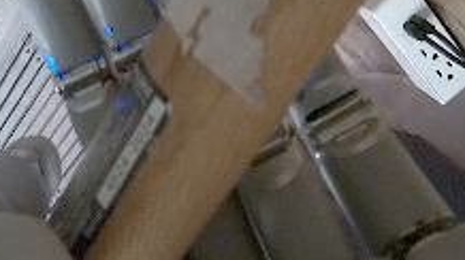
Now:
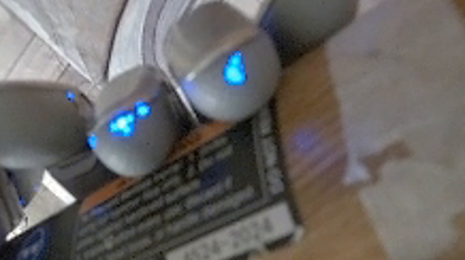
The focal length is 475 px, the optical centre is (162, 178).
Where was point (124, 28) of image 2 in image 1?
out of view
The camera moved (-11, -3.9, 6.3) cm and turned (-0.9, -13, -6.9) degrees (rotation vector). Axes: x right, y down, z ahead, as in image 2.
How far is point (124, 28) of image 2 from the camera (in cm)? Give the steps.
Same point in image 1: out of view, so can't triangulate
Depth ≈ 52.6 cm
